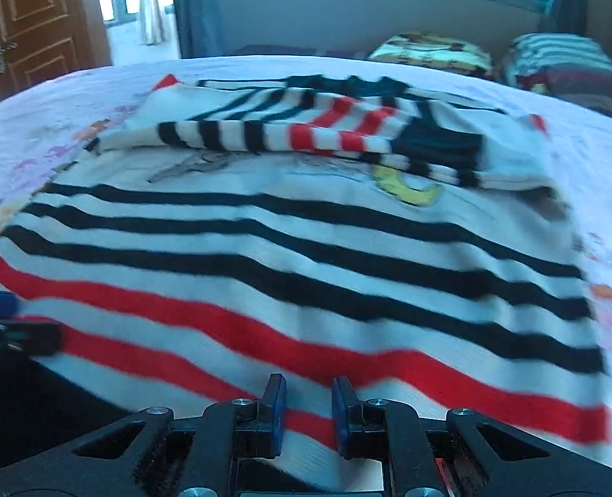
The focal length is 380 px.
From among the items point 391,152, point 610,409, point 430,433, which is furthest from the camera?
point 391,152

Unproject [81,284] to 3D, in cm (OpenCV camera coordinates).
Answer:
(-13.5, 1.9, 20.5)

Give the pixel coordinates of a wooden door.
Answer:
(33, 9)

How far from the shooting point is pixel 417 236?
227 millimetres

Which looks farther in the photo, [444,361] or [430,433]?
[444,361]

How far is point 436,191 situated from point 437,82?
12.95 inches

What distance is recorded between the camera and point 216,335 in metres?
0.173

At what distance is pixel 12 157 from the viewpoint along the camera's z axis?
15.32 inches

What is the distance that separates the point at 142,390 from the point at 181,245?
9.9 cm

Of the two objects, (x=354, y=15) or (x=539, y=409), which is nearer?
(x=539, y=409)

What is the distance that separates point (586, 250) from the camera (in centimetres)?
22.7

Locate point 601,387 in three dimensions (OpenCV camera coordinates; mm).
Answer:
(143, 62, 136)

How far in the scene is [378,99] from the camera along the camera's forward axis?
38.5cm

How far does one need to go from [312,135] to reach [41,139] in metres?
0.394

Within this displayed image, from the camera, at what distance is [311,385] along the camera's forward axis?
0.508 ft

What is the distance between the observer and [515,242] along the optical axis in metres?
0.223

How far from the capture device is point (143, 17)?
3.198m

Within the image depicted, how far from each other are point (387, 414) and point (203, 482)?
0.048 meters
